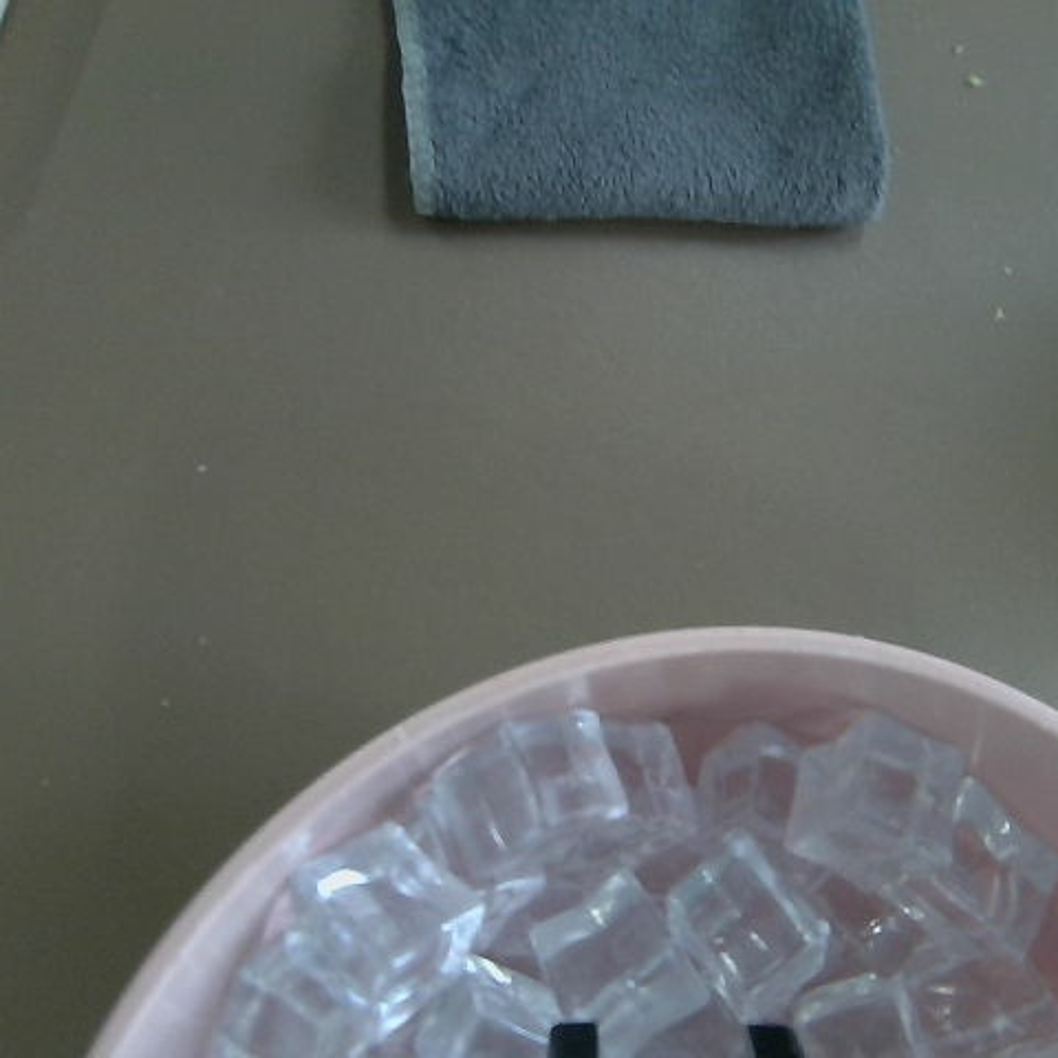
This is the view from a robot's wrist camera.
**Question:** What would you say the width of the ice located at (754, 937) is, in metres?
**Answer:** 0.02 m

